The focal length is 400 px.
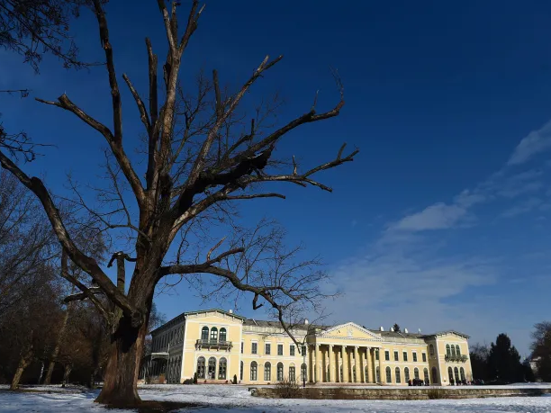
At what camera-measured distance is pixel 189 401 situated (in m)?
9.44

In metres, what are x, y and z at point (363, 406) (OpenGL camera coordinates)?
(2.02, -4.61, -9.17)

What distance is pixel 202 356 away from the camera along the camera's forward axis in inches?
1862

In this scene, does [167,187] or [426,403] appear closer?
[167,187]

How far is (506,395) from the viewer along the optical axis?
24.3 m

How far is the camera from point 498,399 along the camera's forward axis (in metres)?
19.7

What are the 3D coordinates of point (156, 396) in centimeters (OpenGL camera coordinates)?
(-364, -580, -1225)

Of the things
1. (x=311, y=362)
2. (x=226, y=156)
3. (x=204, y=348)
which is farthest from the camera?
(x=311, y=362)

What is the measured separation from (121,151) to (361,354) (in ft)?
196

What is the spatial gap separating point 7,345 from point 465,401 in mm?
23879

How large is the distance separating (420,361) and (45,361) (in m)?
56.0

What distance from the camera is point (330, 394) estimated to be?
17.9m

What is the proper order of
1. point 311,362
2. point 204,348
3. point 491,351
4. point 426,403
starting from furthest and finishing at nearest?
1. point 491,351
2. point 311,362
3. point 204,348
4. point 426,403

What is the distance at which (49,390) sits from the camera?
16230mm

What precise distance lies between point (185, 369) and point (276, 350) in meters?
14.1

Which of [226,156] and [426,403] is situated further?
[426,403]

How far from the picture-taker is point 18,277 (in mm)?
15747

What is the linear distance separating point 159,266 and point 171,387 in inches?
891

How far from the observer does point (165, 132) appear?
8.51 m

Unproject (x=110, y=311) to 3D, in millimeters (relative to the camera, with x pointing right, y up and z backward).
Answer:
(-3549, -2264, -8644)

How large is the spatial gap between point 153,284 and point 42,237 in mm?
11639

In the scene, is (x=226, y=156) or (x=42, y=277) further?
(x=42, y=277)

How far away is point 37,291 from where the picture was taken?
16998 millimetres
